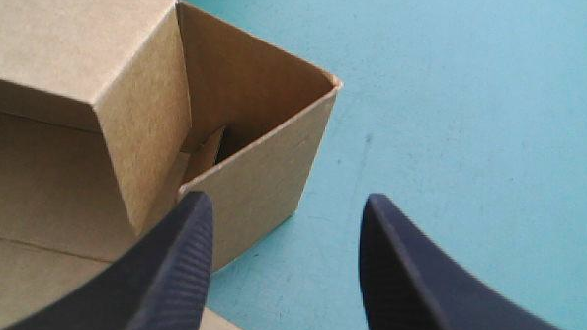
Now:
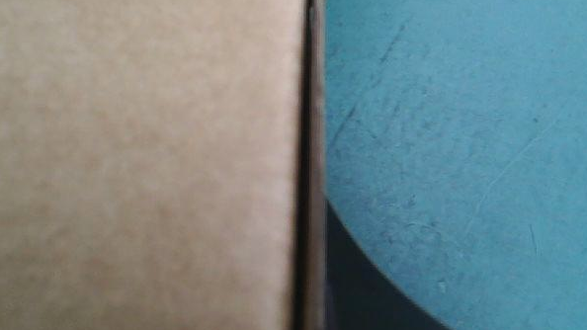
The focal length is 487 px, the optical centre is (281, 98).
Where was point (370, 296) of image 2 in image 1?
on the gripper
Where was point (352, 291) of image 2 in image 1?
on the gripper
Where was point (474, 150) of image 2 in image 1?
hidden
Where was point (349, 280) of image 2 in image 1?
on the gripper
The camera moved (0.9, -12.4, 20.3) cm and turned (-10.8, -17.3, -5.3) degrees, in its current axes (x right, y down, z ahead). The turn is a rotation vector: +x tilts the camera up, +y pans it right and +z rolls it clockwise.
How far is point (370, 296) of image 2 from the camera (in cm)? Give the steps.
Same point in image 1: it moves with the camera, so can't triangulate
Depth by eye: about 7.6 cm
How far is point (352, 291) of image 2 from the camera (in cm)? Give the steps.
Same point in image 1: it moves with the camera, so can't triangulate
Depth by eye: about 7.7 cm
